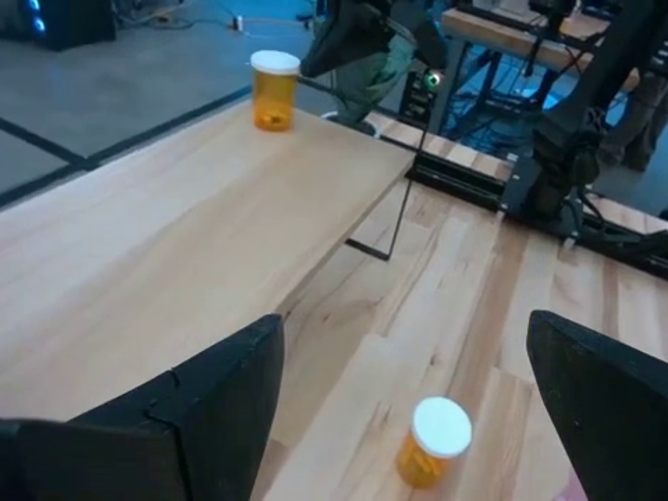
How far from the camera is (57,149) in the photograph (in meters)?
2.107

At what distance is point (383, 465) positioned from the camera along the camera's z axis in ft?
1.188

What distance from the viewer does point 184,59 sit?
3.142 meters

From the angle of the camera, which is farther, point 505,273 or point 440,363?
point 505,273

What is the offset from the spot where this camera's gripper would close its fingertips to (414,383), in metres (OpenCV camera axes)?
(0.059, 0.107, 0.318)

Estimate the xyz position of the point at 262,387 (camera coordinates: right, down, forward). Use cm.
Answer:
(-1.4, 2.7, 8.9)

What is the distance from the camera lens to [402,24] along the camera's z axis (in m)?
0.352

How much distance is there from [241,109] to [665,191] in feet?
10.169

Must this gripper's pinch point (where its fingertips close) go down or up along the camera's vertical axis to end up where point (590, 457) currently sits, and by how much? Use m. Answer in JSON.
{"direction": "down", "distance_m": 0.018}

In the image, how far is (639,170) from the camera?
289.1 cm

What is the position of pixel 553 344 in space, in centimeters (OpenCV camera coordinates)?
(4.6, 2.0, 9.1)

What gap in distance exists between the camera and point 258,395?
0.087 metres

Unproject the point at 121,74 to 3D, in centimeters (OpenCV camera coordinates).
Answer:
(-127.4, -106.2, 280.1)

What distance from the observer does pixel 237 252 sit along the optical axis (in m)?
0.315

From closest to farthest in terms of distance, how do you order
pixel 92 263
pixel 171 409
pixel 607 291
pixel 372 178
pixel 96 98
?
pixel 171 409, pixel 92 263, pixel 372 178, pixel 607 291, pixel 96 98

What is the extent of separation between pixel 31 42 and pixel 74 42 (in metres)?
0.248

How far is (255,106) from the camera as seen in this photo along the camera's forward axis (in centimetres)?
45.0

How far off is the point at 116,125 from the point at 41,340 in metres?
2.402

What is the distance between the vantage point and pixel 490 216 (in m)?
0.672

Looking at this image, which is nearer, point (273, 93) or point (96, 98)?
point (273, 93)

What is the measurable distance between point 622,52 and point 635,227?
317mm

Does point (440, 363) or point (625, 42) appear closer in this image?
point (440, 363)

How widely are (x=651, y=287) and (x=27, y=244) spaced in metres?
0.705

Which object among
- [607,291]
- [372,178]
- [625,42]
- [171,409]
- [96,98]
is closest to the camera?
[171,409]

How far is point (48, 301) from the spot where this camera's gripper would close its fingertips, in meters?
0.235

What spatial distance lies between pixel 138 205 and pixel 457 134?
251.7 cm

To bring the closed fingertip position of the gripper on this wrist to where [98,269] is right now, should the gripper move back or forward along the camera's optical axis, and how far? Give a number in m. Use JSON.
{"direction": "forward", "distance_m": 0.177}
